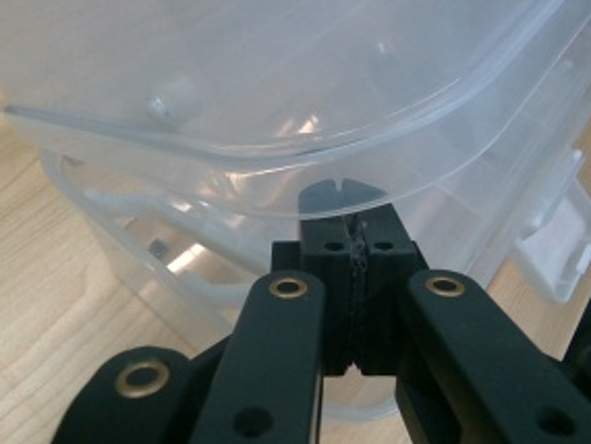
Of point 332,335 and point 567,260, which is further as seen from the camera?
point 567,260

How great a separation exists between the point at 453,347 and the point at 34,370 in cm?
24.4

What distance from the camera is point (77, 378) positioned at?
238 millimetres

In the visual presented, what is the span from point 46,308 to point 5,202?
0.264 feet

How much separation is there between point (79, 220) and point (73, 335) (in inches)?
2.93

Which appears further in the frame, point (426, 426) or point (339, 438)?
point (339, 438)

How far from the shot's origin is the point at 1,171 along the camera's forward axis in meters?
0.30

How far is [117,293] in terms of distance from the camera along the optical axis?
0.867 feet

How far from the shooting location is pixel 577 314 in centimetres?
29.5

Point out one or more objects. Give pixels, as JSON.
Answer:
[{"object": "lid", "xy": [280, 69]}]

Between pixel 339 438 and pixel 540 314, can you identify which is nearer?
pixel 339 438

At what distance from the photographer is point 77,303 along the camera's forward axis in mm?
259

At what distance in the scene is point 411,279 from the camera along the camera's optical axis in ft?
0.27

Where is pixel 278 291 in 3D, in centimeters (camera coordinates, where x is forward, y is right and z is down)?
(8.1, -0.3, 1.2)

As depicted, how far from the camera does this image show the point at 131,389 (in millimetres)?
59

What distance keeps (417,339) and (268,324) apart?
2.5cm

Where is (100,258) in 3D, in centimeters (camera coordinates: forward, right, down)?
(27.4, -11.8, 2.2)

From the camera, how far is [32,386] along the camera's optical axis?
23.3cm
